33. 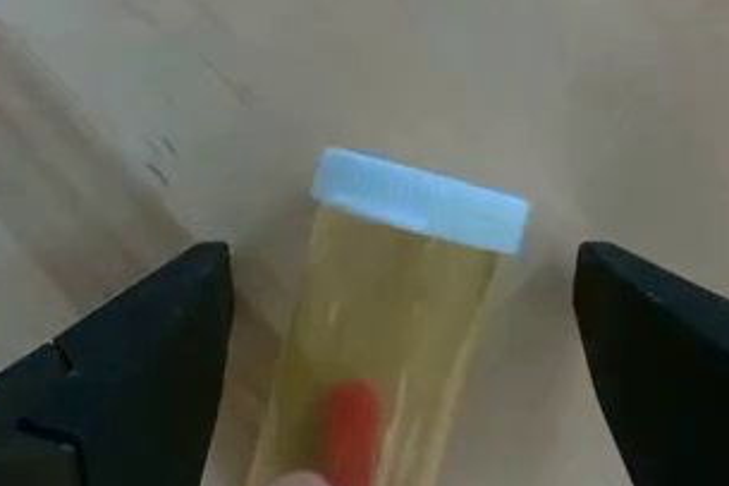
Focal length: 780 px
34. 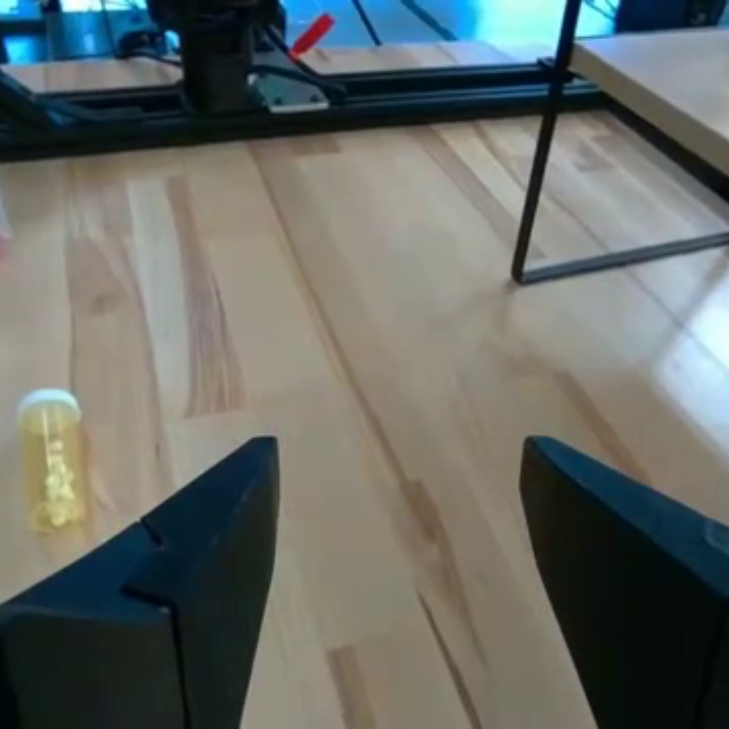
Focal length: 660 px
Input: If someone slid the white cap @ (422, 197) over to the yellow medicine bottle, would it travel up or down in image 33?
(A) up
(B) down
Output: B
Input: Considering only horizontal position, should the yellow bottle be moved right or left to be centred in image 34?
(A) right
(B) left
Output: A
